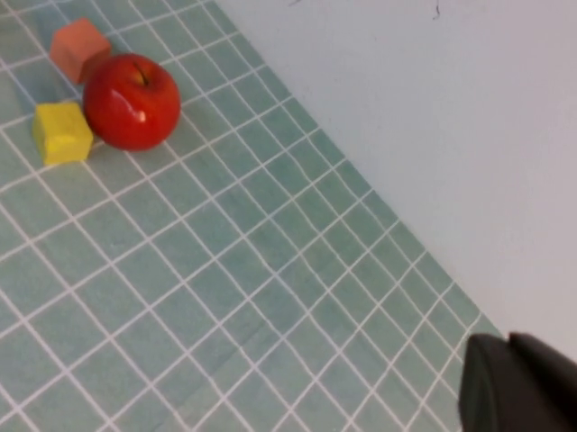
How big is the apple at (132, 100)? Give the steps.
Actual span ≈ 8.1 cm
Endpoints: (99, 135), (164, 69)
Span in the image = √((164 − 99)² + (135 − 69)²) = 93 px
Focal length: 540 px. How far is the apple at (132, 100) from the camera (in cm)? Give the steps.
Depth = focal length × actual span ÷ span in the image = 540 × 8.1 ÷ 93 = 47.0 cm
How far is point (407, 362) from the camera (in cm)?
56.6
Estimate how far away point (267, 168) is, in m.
0.583
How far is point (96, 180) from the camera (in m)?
0.477
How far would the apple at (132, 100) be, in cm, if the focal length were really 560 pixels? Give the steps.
Depth = focal length × actual span ÷ span in the image = 560 × 8.1 ÷ 93 = 48.8 cm
